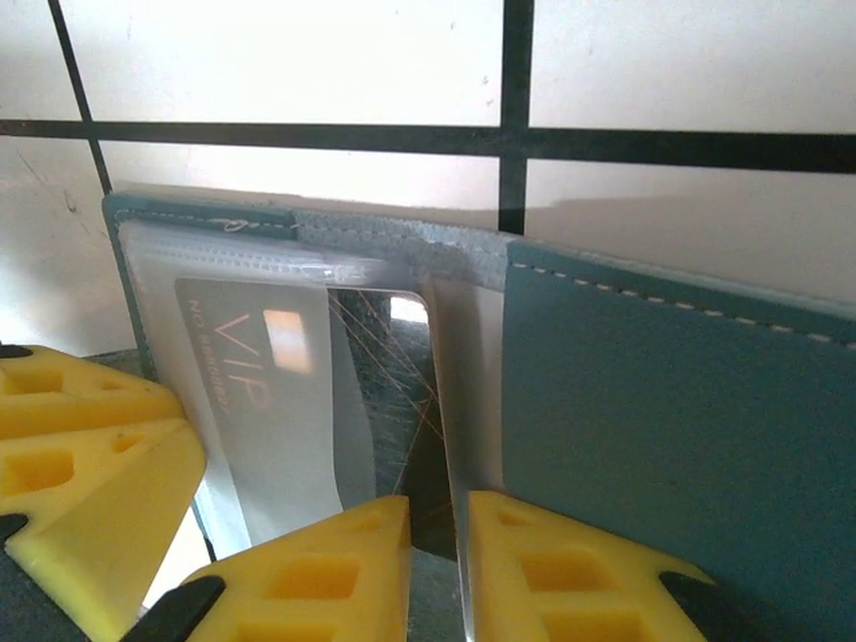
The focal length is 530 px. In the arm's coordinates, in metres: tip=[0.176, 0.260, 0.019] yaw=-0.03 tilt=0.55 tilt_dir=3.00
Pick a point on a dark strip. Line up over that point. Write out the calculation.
Dark strip: pixel (96, 159)
Spot straight below the gripper: (439, 521)
Error right in the picture ≈ -0.093 m
Error up in the picture ≈ 0.058 m
Picture right, in the arm's axes = (cos(yaw), sin(yaw)) = (cos(-0.03), sin(-0.03)) = (1.000, -0.030)
Picture up, in the arm's axes = (-sin(yaw), cos(yaw)) = (0.030, 1.000)
Move = error right · picture right + error up · picture up = -0.093 · (1.000, -0.030) + 0.058 · (0.030, 1.000) = (-0.091, 0.061) m
Goal = tip + move = (0.176, 0.260) + (-0.091, 0.061) = (0.085, 0.321) m
Distance to move = √((-0.091)² + 0.061²) = 0.110 m
Lined up before the move (within 0.02 m)? 0.110 ≥ 0.02, so no
